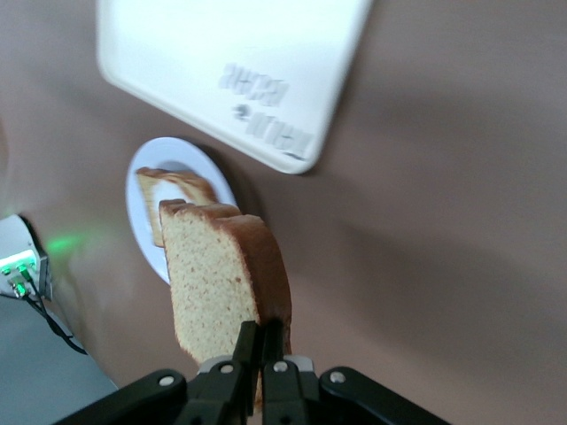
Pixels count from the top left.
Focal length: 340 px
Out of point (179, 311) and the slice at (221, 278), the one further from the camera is point (179, 311).
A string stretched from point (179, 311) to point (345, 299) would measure 8.4 inches.
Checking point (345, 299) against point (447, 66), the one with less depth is point (447, 66).
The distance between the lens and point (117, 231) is 24.3 inches.
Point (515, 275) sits 10.9 inches from the camera.
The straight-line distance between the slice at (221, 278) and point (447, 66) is 9.4 inches.
